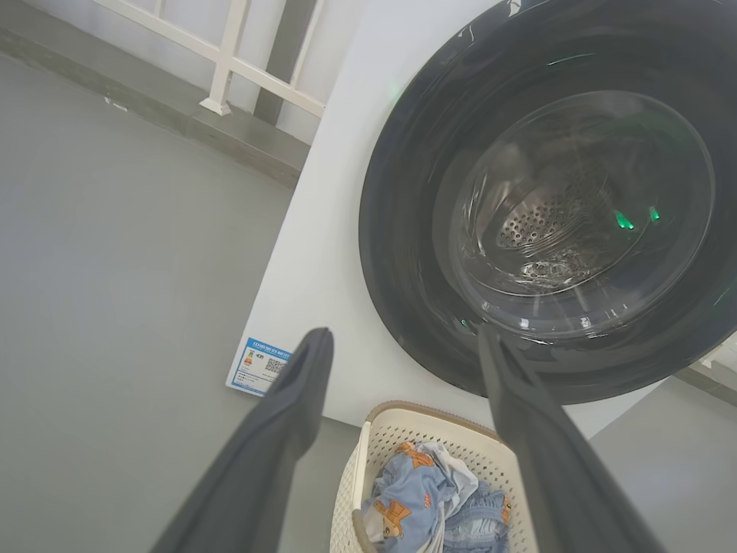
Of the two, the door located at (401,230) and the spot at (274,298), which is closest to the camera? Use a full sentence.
Between the door located at (401,230) and the spot at (274,298), the one closer to the camera is the door located at (401,230).

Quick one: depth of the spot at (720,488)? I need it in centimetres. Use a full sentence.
In camera coordinates, the spot at (720,488) has a depth of 96.5 cm.

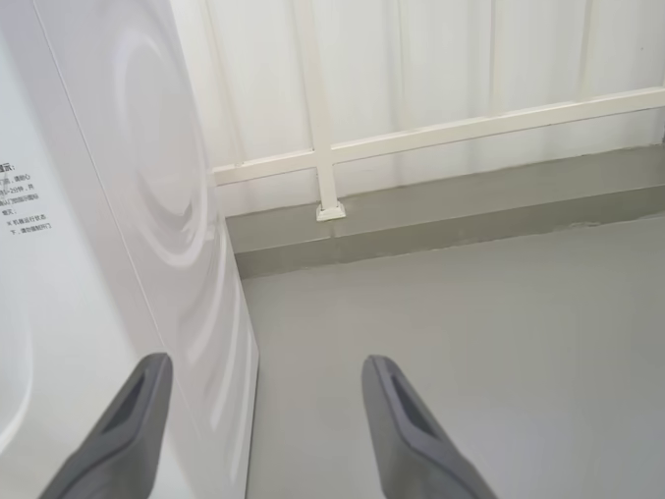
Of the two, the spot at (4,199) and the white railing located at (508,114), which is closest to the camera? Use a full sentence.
Between the spot at (4,199) and the white railing located at (508,114), the one closer to the camera is the spot at (4,199).

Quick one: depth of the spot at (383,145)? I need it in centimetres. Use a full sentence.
In camera coordinates, the spot at (383,145) has a depth of 125.0 cm.

